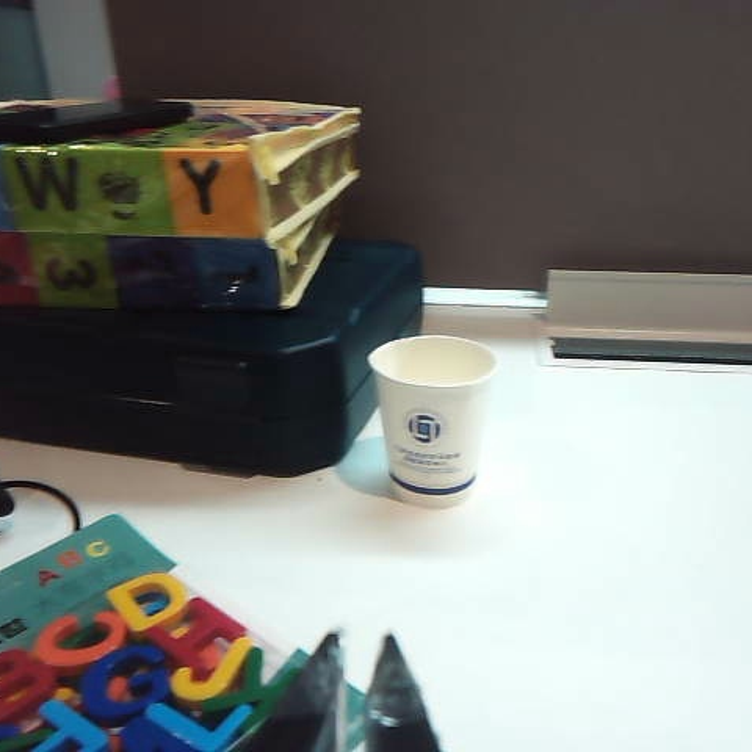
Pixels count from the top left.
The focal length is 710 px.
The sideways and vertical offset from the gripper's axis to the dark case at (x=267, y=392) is 90mm left and 133mm down.
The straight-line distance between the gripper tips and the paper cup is 285mm.
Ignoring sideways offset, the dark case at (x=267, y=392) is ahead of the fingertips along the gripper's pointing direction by 299mm.
